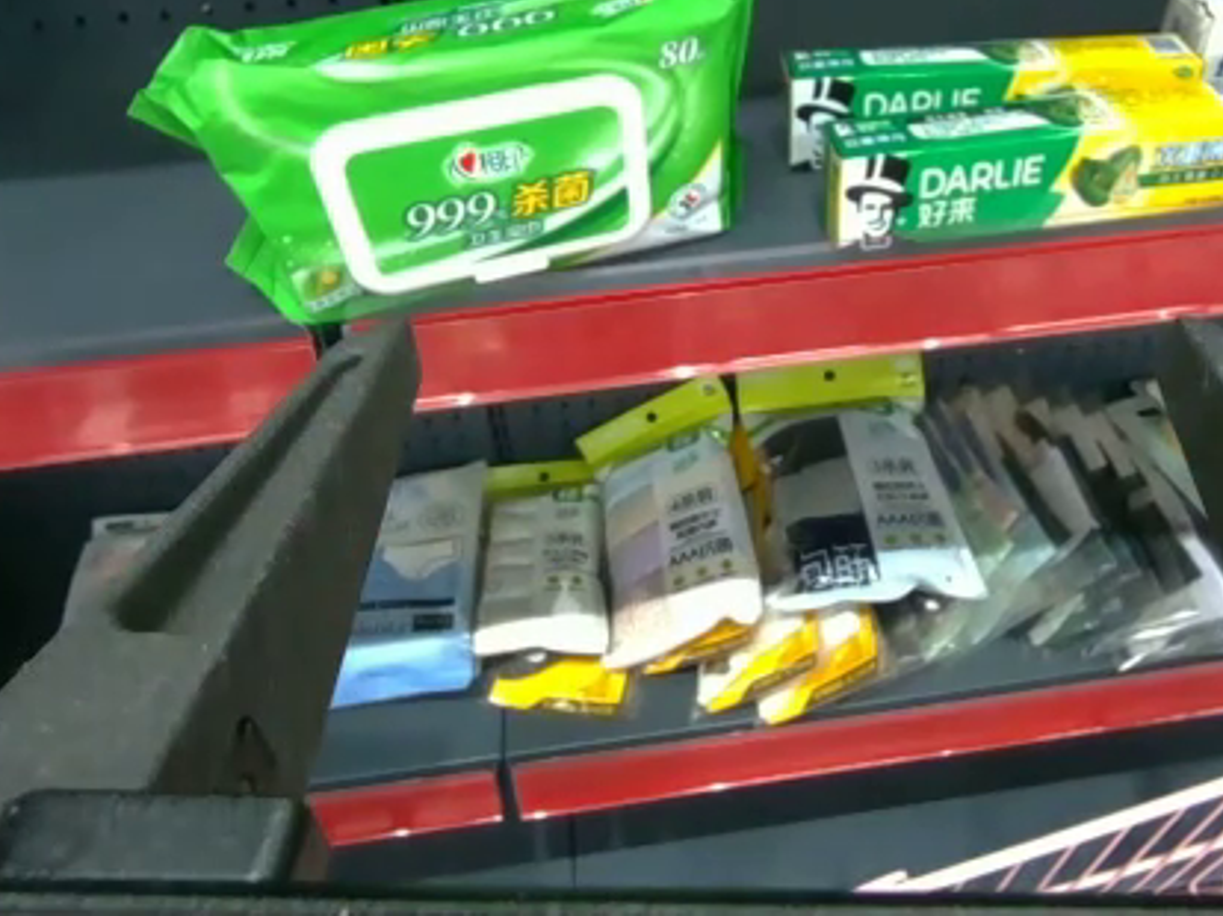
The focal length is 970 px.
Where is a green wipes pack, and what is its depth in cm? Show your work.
Position in the image: (471, 134)
Endpoints: (227, 180), (736, 88)
Apparent size = √((736 − 227)² + (180 − 88)²) = 517 px
Actual size ≈ 18.9 cm
Depth = focal length × actual size / apparent size = 970 × 18.9 / 517 = 35.5 cm
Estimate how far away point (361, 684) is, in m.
0.713
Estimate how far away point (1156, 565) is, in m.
0.868
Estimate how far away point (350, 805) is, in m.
0.688
